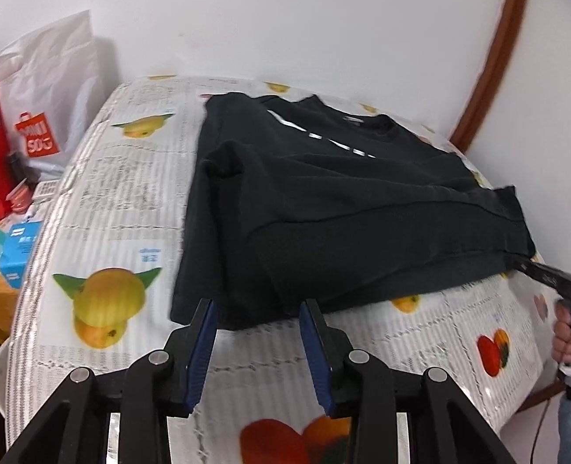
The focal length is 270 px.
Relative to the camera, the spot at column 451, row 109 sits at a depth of 68 cm.
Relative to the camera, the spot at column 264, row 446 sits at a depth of 12 cm.
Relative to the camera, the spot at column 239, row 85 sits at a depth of 47 cm.
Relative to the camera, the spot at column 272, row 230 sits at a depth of 16 cm.
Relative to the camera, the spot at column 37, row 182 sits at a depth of 37 cm.
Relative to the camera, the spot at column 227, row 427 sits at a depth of 12 cm.
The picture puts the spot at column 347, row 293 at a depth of 19 cm.
